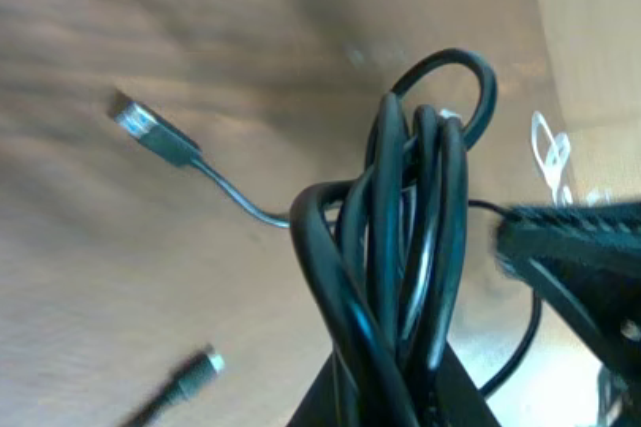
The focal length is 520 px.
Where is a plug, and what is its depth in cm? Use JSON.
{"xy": [155, 133], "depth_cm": 24.8}
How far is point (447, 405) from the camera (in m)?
0.068
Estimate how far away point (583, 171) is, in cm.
85.0
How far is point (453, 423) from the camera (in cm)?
6.4
